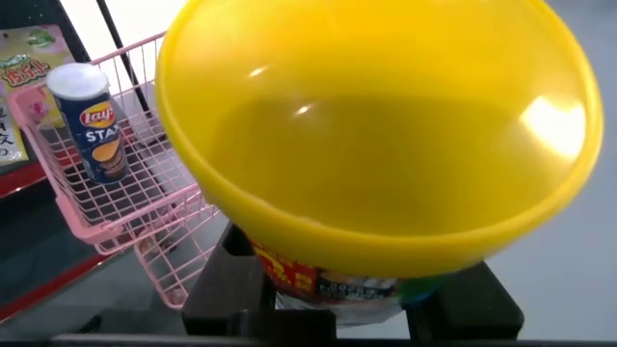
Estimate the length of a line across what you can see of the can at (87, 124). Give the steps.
True span: about 6.4 cm
Opposite edges: (70, 132), (114, 112)
Span in the image = sqrt((114 - 70)^2 + (132 - 112)^2) = 48 px
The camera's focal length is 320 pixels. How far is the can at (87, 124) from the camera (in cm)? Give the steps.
Distance from the camera = focal length * true span / span in the image = 320 * 6.4 / 48 = 42.7 cm
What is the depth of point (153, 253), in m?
0.963
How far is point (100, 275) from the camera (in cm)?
94.6
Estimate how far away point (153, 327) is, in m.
0.922
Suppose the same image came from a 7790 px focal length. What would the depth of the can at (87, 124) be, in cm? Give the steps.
Distance from the camera = focal length * true span / span in the image = 7790 * 6.4 / 48 = 1038.7 cm
